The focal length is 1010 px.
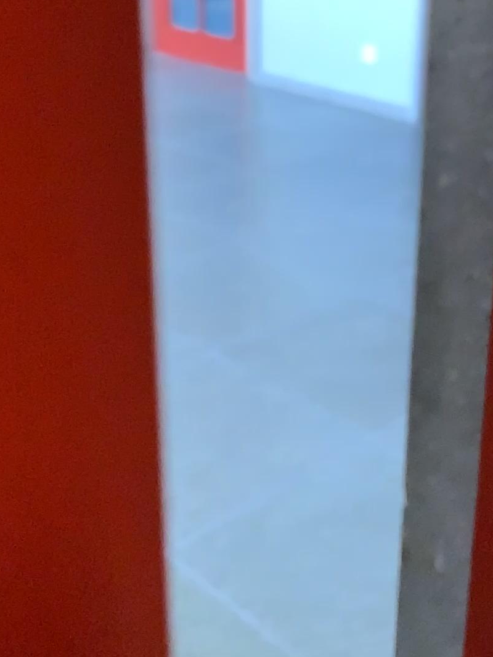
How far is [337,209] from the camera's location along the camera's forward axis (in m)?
4.43

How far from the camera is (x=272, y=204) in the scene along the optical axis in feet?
15.0

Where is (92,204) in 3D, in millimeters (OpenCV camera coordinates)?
(-52, -42, 341)

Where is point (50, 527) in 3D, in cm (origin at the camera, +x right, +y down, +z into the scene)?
(-7, 7, 38)

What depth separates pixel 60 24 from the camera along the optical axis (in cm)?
30

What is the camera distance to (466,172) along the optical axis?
419 mm

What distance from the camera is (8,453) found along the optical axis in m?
0.35

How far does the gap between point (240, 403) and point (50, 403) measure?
8.54ft

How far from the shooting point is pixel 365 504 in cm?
251

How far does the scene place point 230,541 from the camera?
2384 millimetres

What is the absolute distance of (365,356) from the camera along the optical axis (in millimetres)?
3196

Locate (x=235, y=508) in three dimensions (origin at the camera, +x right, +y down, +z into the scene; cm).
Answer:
(-2, 43, 250)

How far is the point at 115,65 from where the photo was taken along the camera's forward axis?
320 mm

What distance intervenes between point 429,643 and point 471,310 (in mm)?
158
